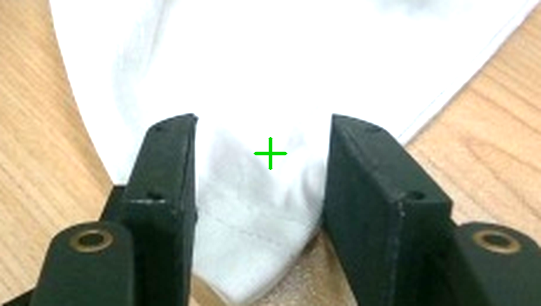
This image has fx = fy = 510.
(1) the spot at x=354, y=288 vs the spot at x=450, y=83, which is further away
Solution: The spot at x=450, y=83.
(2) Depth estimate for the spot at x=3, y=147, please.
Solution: About 11.6 centimeters.
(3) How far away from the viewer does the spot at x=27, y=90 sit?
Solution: About 12.2 centimeters.
